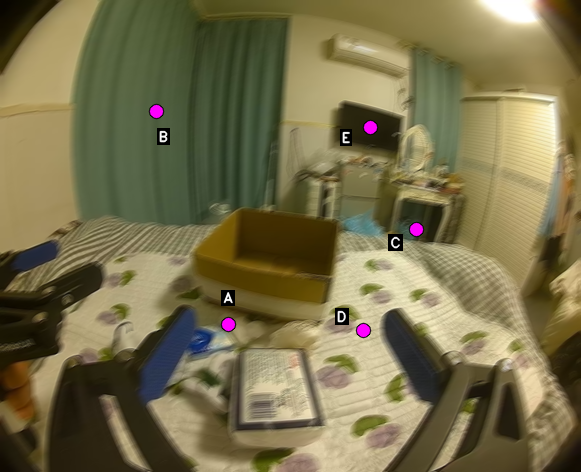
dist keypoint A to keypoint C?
227 cm
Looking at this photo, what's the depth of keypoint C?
208 cm
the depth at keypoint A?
33 cm
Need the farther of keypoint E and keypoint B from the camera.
Keypoint E
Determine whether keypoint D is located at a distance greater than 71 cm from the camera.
Nope
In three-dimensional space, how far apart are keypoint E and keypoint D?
220 cm
